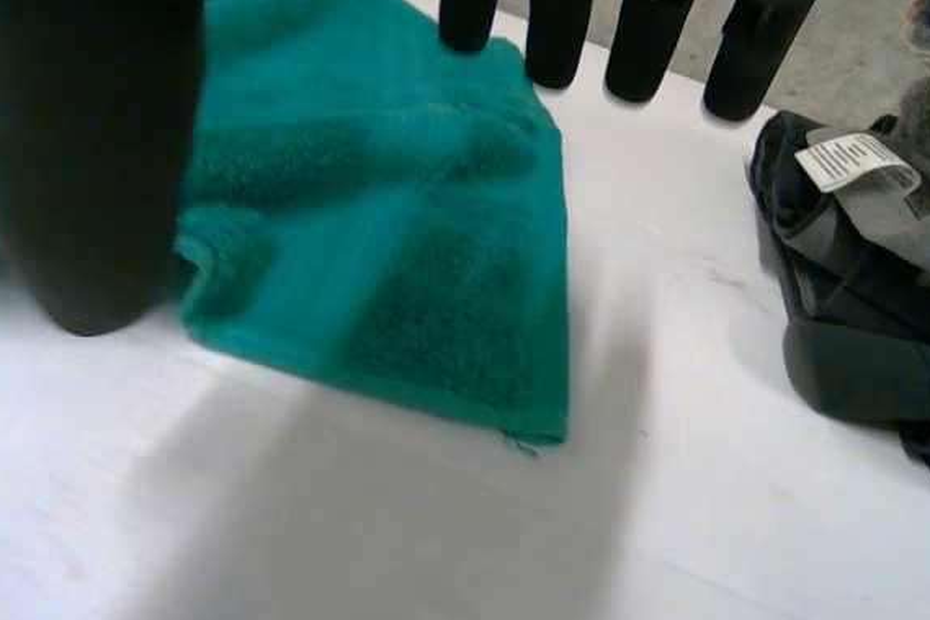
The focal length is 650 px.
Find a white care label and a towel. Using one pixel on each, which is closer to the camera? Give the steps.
White care label: pixel (837, 162), depth ≈ 26.4 cm
Towel: pixel (373, 221), depth ≈ 23.1 cm
Depths: 23.1 < 26.4
Answer: towel
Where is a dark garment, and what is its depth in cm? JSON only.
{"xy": [888, 347], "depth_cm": 21.3}
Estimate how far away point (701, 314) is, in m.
0.255
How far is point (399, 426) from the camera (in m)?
0.171
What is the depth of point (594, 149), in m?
0.368
